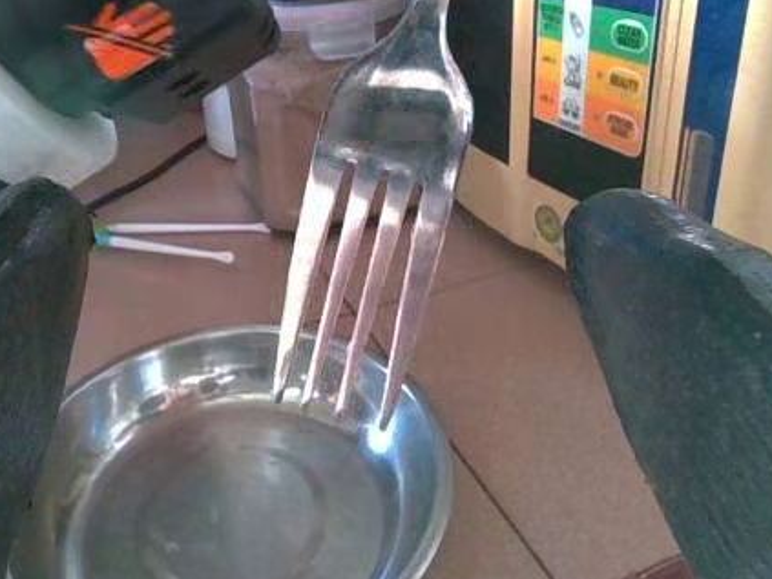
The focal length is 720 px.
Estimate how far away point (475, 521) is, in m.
0.271
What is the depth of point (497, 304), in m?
0.388
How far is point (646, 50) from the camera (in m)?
0.283
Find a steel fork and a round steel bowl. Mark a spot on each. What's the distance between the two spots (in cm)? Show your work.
Steel fork: at (398, 121), depth ≈ 12.7 cm
Round steel bowl: at (199, 510), depth ≈ 28.7 cm
Difference across the image ≈ 15.2 cm
Depth difference = 28.7 - 12.7 = 16.0 cm
Straight-line distance = √(difference across the image² + depth difference²) = √(15.2² + 16.0²) = 22.1 cm
